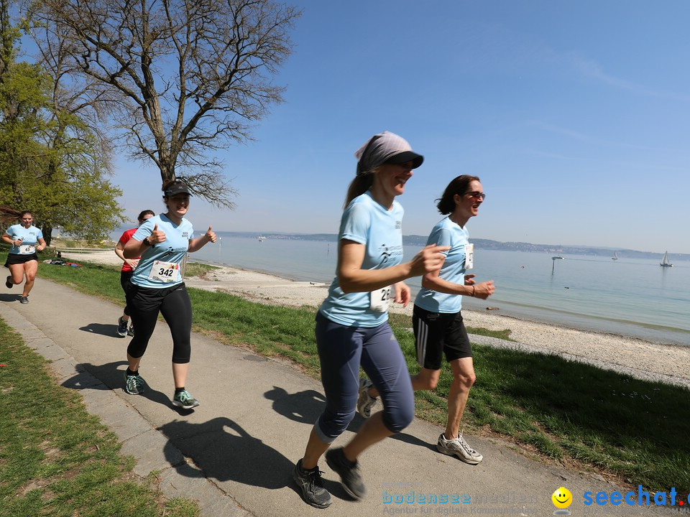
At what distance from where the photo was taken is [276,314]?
7935 millimetres

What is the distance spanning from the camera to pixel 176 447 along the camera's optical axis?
2.66m

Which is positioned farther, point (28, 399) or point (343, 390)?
point (28, 399)

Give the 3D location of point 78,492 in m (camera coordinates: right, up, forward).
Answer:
(-1.55, -1.37, 2.08)

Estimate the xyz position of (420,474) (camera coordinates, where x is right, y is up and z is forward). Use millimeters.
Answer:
(527, -1525, 2621)

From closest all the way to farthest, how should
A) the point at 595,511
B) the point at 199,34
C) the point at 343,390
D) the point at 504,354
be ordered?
the point at 343,390 < the point at 595,511 < the point at 504,354 < the point at 199,34

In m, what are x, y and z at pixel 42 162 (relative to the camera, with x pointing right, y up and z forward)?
(-15.49, 4.92, 18.24)

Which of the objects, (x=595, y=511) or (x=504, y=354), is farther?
(x=504, y=354)

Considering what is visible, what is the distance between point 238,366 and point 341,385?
2.96 meters

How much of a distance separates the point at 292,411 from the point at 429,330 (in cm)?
155

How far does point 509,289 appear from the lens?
3286 cm

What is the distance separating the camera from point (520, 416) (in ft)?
12.0

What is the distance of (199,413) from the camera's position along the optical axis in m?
3.27

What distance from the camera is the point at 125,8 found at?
1544 cm

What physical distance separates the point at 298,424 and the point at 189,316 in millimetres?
1448

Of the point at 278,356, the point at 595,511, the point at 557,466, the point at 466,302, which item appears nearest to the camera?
the point at 595,511

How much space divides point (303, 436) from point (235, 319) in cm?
456

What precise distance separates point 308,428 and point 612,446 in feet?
8.31

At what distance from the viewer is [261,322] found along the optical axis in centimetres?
700

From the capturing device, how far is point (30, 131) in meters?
17.4

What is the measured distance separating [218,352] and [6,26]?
25.3m

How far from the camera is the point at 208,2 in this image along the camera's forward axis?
16697 mm
